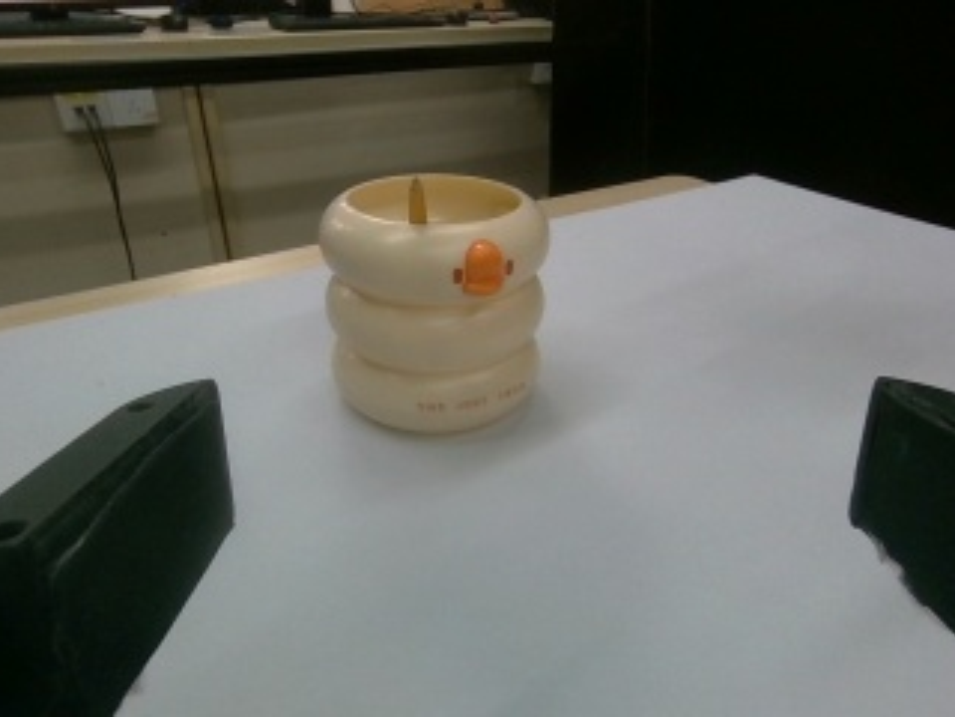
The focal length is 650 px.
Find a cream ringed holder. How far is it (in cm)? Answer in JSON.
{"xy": [437, 303], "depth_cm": 26.1}
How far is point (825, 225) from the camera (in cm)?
56.4
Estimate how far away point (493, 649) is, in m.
0.207
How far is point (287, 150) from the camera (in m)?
1.499
